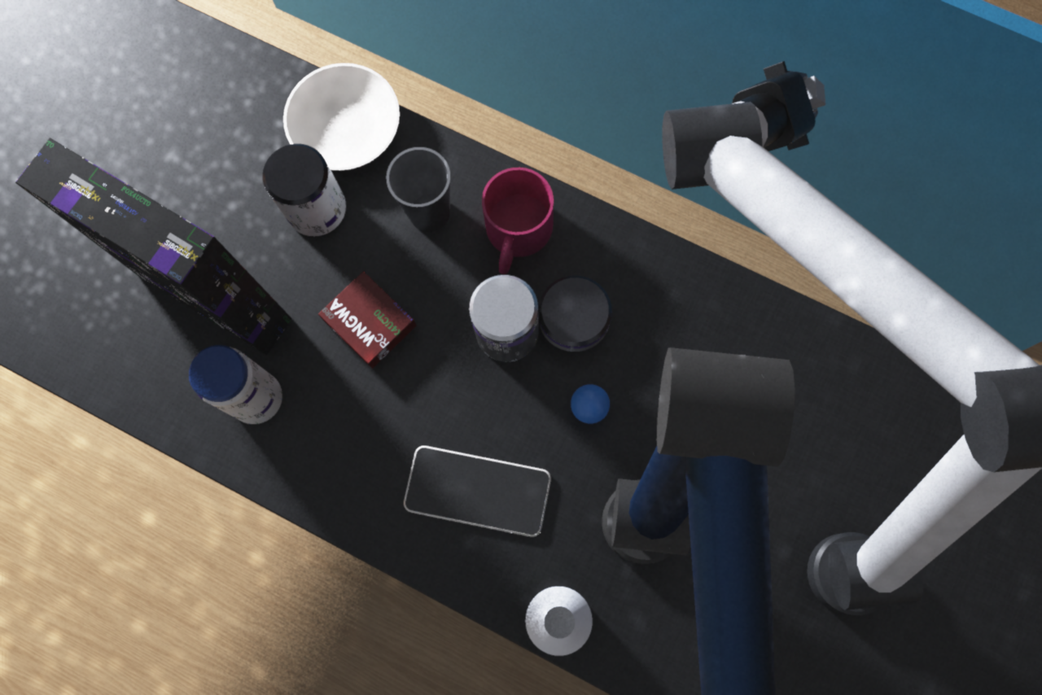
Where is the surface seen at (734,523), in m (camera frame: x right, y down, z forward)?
(0.138, 0.114, 0.639)

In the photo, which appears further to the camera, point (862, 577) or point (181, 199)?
point (181, 199)

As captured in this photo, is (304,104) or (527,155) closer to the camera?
(304,104)

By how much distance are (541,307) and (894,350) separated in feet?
1.359

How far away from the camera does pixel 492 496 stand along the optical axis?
1.118 m

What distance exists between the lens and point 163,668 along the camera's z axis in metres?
1.682

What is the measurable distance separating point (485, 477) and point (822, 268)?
0.508m

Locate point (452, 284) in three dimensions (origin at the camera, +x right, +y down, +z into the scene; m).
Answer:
(-0.082, -0.075, 1.186)

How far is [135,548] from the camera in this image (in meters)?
1.730

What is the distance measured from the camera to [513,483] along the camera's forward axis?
112.1 cm

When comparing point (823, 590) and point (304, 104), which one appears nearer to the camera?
point (823, 590)

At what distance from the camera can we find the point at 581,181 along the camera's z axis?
1.870 m

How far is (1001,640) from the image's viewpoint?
1.078m

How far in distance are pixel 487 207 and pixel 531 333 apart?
0.587ft

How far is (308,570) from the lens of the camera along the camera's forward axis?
5.625ft

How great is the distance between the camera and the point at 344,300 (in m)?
1.155

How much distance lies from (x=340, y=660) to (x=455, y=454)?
72.1 cm
